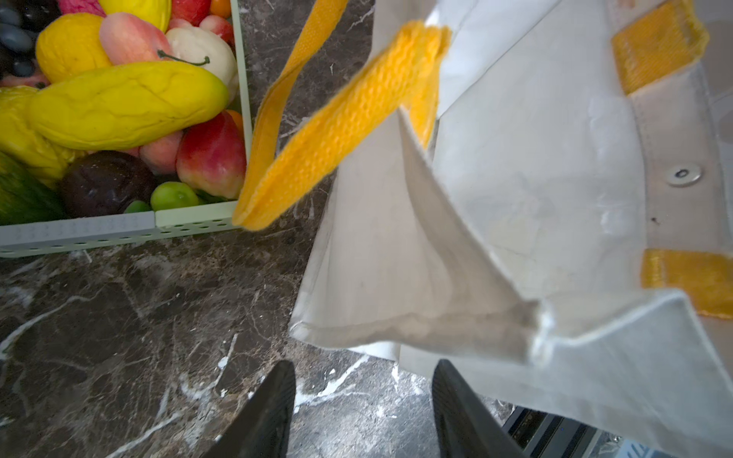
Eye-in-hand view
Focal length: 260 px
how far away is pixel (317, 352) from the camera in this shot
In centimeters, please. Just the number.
25.0
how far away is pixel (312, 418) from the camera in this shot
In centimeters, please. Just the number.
23.6
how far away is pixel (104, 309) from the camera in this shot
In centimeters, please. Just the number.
21.8
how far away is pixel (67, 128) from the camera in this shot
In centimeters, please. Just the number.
17.6
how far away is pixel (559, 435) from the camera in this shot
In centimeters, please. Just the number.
28.7
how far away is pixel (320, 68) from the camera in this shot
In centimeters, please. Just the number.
33.3
